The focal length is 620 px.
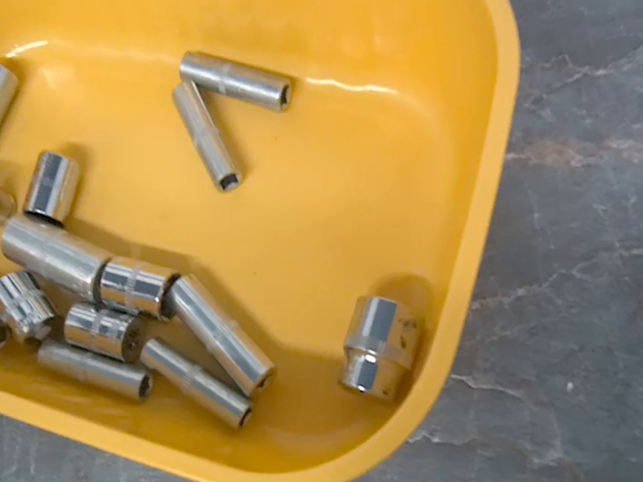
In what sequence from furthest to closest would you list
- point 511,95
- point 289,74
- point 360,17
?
point 289,74 → point 360,17 → point 511,95

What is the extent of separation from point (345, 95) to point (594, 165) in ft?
0.312

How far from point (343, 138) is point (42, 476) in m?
0.171

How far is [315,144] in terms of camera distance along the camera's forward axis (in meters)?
0.251

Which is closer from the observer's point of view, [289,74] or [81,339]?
[81,339]

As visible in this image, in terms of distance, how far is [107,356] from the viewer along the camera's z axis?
0.225 metres

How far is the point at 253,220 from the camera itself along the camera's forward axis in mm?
244

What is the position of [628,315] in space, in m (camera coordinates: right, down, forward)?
(0.103, 0.025, 0.216)

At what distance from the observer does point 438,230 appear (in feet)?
0.757

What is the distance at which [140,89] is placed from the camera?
27.3cm

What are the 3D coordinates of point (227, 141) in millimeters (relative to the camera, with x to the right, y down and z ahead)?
(-40, -36, 258)

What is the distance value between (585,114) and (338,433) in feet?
0.465

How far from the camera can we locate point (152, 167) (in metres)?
0.260

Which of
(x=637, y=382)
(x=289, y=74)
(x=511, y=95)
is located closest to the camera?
(x=511, y=95)

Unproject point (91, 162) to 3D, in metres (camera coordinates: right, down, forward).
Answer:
(-0.100, -0.030, 0.265)

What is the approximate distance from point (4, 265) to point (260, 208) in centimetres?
11.4

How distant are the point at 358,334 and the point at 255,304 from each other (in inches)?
1.86

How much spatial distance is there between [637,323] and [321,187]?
120 mm

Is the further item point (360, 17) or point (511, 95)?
point (360, 17)

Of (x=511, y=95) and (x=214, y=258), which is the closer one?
(x=511, y=95)

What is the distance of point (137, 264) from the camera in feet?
0.743

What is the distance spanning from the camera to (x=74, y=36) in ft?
0.923

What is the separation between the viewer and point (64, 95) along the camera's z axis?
0.916ft
